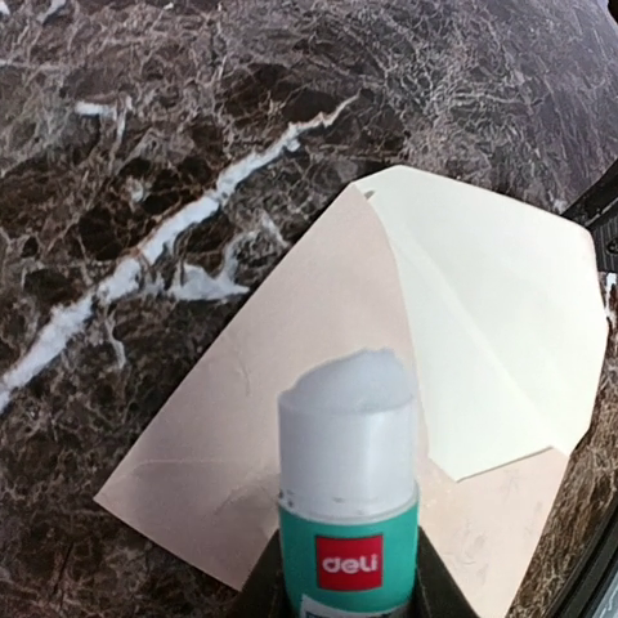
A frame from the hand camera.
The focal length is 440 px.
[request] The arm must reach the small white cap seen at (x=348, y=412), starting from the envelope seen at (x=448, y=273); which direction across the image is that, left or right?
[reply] left
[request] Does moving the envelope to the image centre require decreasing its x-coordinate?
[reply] yes
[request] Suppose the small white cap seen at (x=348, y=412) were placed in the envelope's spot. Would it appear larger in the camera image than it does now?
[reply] no
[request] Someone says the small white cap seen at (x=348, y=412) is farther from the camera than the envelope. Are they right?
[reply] no
